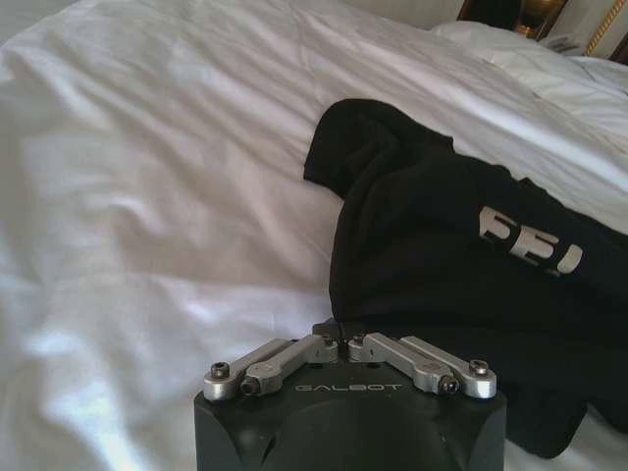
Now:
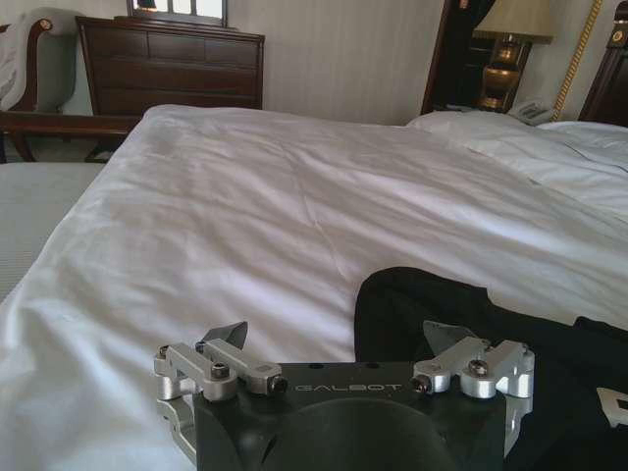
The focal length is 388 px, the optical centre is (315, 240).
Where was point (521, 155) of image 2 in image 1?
[532, 68]
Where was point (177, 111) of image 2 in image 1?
out of view
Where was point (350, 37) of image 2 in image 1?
out of view
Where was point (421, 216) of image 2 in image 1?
[412, 87]
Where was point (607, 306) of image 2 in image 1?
[560, 184]
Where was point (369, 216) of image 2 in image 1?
[360, 74]
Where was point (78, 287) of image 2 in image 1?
[60, 49]
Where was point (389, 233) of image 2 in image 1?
[375, 88]
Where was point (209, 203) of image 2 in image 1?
[204, 29]
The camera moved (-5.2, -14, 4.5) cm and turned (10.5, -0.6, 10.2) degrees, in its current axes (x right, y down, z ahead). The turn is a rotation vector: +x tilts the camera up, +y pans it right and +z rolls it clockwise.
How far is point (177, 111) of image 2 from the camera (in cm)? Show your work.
Same point in image 1: out of view, so can't triangulate
Depth ≈ 129.8 cm
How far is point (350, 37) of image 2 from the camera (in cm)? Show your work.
Same point in image 1: out of view, so can't triangulate
Depth ≈ 324.5 cm
